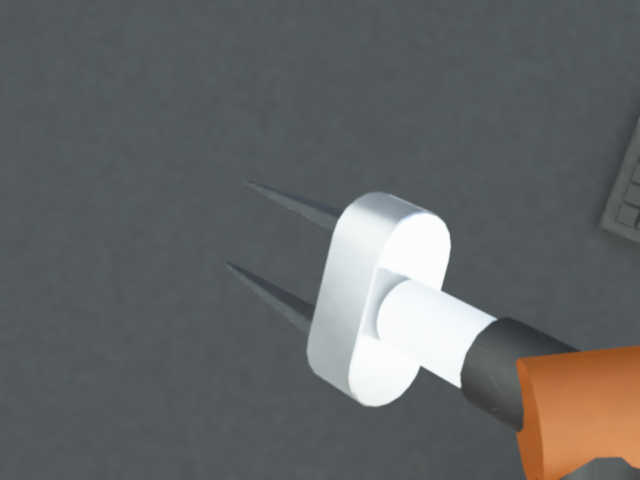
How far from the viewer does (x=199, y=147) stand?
0.995 m

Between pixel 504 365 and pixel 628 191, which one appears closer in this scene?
pixel 504 365

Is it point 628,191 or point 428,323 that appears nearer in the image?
point 428,323

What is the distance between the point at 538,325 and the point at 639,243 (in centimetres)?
11.4

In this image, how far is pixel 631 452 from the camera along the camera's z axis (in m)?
0.498

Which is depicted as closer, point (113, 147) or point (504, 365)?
point (504, 365)

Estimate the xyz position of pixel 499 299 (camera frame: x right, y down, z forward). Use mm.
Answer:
(158, 52, 977)

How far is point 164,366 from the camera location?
0.968m

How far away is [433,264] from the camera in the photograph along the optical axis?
636 mm

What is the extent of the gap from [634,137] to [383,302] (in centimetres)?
45.9

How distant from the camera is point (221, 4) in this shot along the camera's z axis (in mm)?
1013

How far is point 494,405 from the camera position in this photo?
550 millimetres

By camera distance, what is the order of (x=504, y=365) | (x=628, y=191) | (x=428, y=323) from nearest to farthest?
(x=504, y=365), (x=428, y=323), (x=628, y=191)

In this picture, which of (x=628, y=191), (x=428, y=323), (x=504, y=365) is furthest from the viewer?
(x=628, y=191)

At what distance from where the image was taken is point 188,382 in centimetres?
96.7

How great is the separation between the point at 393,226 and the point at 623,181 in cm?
43.5

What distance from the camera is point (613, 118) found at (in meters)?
0.999

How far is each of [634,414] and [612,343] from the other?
1.604ft

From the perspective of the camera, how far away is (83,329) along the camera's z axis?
97.3 cm

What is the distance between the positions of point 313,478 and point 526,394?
1.528 feet

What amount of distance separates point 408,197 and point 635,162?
0.202 metres

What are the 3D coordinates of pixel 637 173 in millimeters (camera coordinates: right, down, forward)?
(278, -58, 975)

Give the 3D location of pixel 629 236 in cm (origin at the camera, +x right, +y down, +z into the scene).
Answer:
(27.0, -0.3, 97.1)
